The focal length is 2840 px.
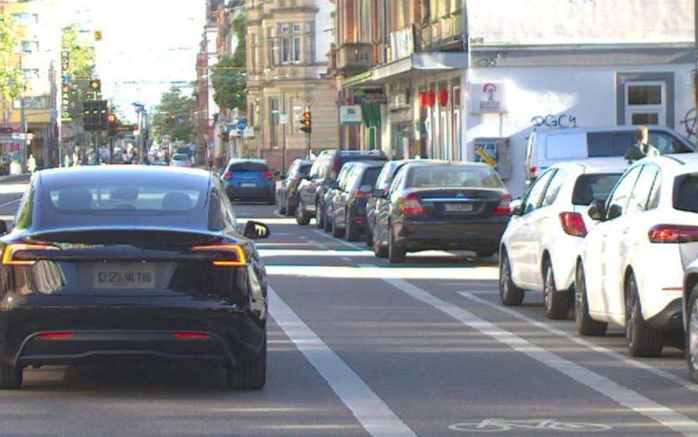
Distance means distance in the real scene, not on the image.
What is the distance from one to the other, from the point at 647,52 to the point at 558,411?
55258mm

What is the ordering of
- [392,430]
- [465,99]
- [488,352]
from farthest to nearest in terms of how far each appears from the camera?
[465,99]
[488,352]
[392,430]

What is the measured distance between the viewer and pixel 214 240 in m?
17.5

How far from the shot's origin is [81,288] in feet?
56.4

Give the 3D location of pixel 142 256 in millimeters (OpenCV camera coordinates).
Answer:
(-1248, 228, 17197)

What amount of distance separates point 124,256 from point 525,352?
5.05m

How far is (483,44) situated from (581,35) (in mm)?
2445

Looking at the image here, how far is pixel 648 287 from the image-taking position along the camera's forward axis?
878 inches

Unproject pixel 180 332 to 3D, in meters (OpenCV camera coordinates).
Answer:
(-1.02, 0.69, 17.18)

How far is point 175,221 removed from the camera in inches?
687

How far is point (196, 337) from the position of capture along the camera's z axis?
1687 centimetres

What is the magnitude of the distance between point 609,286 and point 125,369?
813 centimetres

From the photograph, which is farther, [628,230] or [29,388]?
[628,230]

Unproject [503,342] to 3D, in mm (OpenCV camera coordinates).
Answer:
(1217, 974, 22458)

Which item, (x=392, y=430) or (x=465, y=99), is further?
(x=465, y=99)

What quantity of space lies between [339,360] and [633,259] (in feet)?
12.0

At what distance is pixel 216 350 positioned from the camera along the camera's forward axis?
17.2m

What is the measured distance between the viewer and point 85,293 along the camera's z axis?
1708 centimetres

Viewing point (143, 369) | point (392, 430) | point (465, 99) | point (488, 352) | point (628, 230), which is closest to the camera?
point (392, 430)

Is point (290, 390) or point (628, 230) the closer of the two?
point (290, 390)

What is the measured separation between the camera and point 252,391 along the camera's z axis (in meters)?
18.0

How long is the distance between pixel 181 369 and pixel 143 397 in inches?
17.5

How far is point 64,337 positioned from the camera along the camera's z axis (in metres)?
16.9
